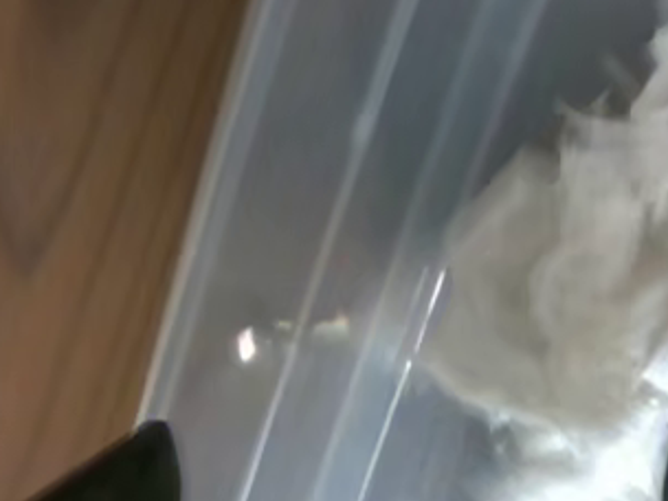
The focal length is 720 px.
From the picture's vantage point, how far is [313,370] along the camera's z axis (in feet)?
0.724

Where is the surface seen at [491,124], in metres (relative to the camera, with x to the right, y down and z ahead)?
(0.042, -0.034, 0.185)

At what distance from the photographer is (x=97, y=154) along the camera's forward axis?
0.257 meters

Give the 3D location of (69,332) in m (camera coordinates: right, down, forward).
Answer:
(-0.095, 0.030, 0.271)

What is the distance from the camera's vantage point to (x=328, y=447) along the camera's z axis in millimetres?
219

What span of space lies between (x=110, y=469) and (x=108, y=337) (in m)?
0.187

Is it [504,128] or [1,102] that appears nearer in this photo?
[504,128]

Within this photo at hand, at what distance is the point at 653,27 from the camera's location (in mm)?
163

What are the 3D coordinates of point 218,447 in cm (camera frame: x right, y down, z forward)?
(-3.7, 6.4, 24.1)

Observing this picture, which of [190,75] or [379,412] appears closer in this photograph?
[379,412]

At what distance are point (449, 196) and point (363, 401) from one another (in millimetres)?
65

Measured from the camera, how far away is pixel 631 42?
0.165 m

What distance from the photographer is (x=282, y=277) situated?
224 mm

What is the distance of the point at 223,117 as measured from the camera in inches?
9.04

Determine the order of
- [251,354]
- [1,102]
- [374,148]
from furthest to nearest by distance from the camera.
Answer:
[1,102], [251,354], [374,148]

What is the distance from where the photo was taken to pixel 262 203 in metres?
0.225

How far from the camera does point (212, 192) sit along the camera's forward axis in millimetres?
234

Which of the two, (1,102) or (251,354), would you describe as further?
(1,102)

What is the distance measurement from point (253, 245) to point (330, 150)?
4.0cm

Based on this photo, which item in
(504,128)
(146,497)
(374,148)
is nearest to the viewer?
(146,497)

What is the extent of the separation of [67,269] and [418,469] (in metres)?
0.148

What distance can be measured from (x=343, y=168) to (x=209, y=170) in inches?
1.92

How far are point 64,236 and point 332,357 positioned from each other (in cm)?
11.5
